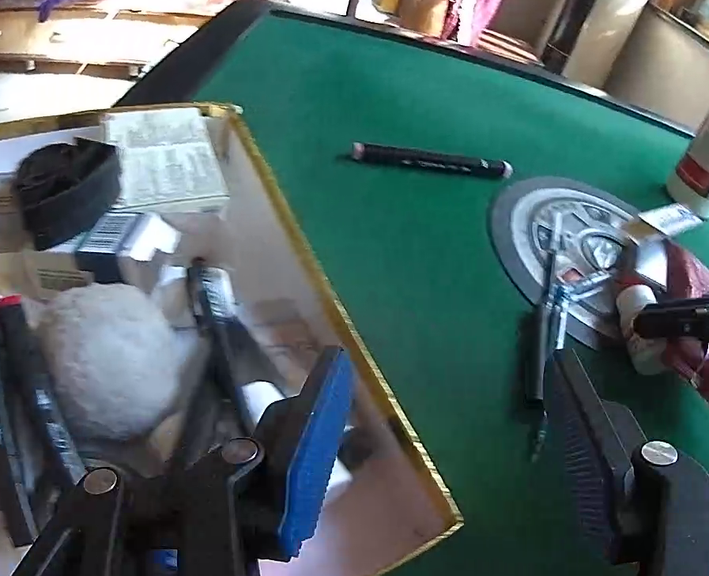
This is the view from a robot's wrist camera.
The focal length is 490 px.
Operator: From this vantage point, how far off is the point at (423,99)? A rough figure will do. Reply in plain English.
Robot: I'd say 52 cm.
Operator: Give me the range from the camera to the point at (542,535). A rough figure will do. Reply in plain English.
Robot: Around 22 cm.
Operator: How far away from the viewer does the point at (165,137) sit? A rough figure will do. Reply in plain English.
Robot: That's 29 cm.
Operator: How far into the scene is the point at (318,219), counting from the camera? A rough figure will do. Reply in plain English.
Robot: The depth is 35 cm.
